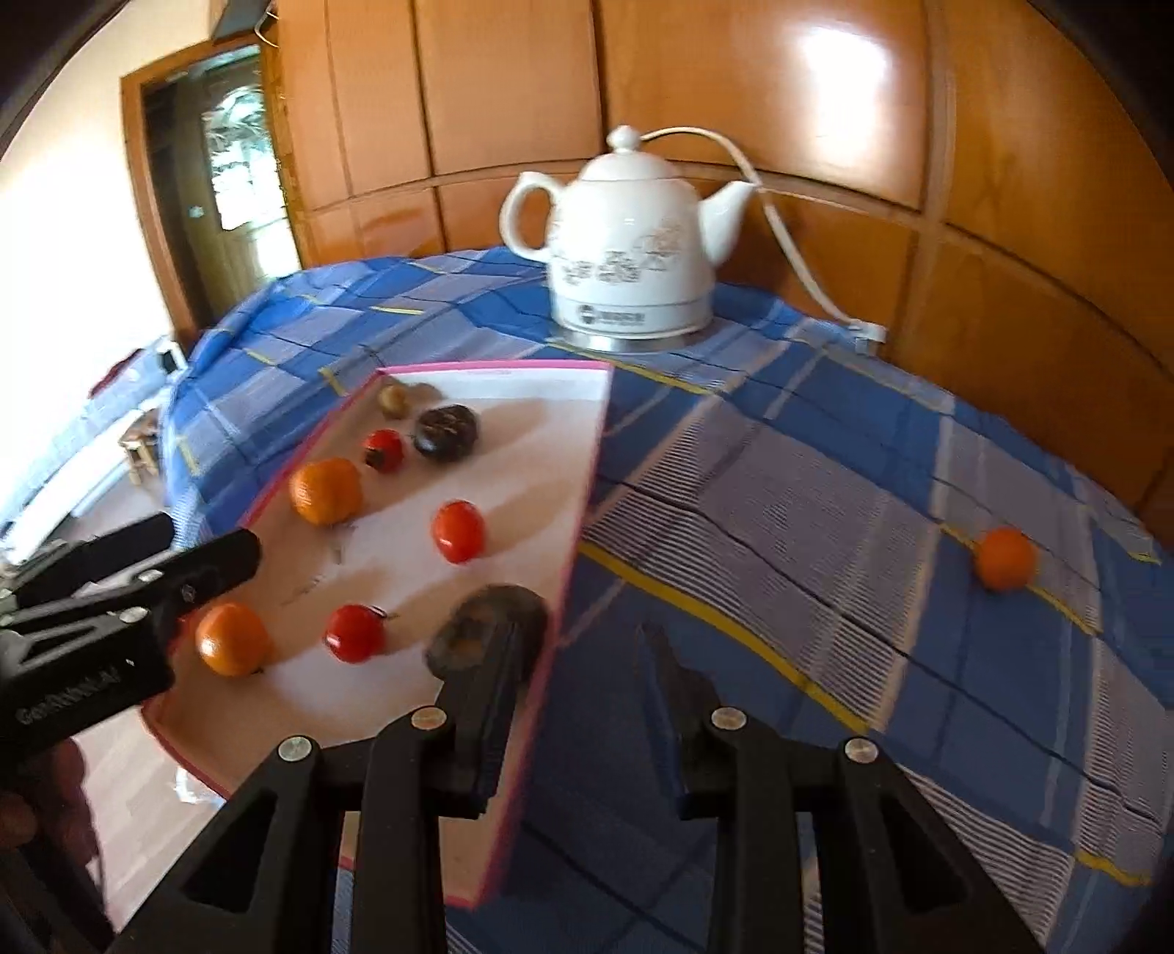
Operator: Keeping the whole tomato at (458, 528) where it is, which way must the cloth at (792, 501) be moved to reach it, right or left?
Robot: Left.
Operator: in the photo, does the whole tomato at (458, 528) have to go down or up to get to the white kettle at (633, 249)?
Robot: Up.
Operator: What camera-frame translation would place the cloth at (792, 501) exactly where the white kettle at (633, 249) is (left/right, up/down, forward/back)?
Robot: 7.7 cm left, then 19.4 cm up, then 7.0 cm forward.
Operator: If you use the cloth at (792, 501) as a reference, is the pink-rimmed tray at (527, 475) on the left or the right in the photo?
Robot: Left.
Operator: Is the whole tomato at (458, 528) too wide for fingers limited to a 4.4 cm opening? Return a boolean.
Robot: False
Operator: When the white kettle at (633, 249) is moved over to the whole tomato at (458, 528), does it end up farther from the camera or closer to it?
Robot: Closer.
Operator: Toward the pink-rimmed tray at (527, 475), does the white kettle at (633, 249) need to move up or down in the image?
Robot: Down.
